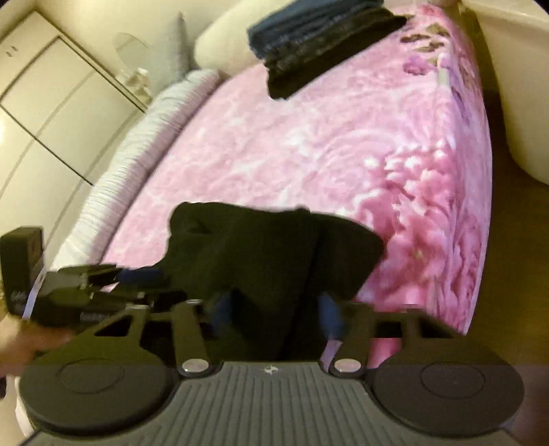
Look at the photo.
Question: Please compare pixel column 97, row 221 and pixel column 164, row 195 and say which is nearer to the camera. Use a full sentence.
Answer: Comparing pixel column 97, row 221 and pixel column 164, row 195, the smaller distance from the camera belongs to pixel column 164, row 195.

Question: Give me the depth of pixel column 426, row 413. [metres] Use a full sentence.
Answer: In this image, the depth of pixel column 426, row 413 is roughly 0.037 meters.

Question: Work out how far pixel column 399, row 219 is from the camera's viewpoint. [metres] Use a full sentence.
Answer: Along the camera's viewing axis, pixel column 399, row 219 is 0.195 meters out.

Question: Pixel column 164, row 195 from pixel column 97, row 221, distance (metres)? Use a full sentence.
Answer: The vector from pixel column 164, row 195 to pixel column 97, row 221 has a length of 0.364 meters.

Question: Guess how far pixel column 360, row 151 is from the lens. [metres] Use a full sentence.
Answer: The camera sees pixel column 360, row 151 at a depth of 0.259 meters.

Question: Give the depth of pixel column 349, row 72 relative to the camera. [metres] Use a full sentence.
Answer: The estimated depth of pixel column 349, row 72 from the camera is 0.375 meters.

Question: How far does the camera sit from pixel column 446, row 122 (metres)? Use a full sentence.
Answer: Pixel column 446, row 122 is at a depth of 0.208 meters.

